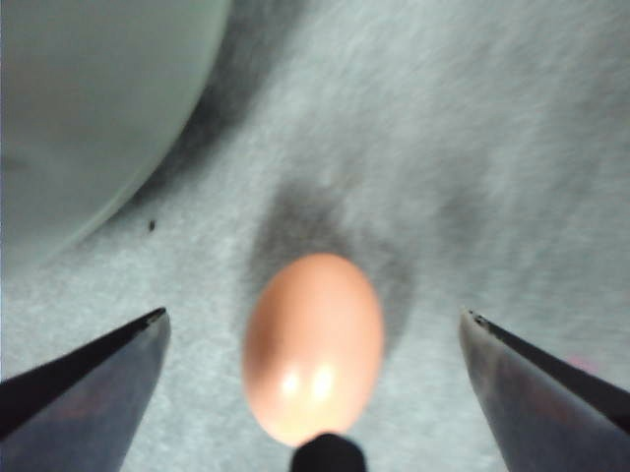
Which way, and how far, should the hand shift sideways to be centered on the egg, in inches?
Answer: left: 0.1 in
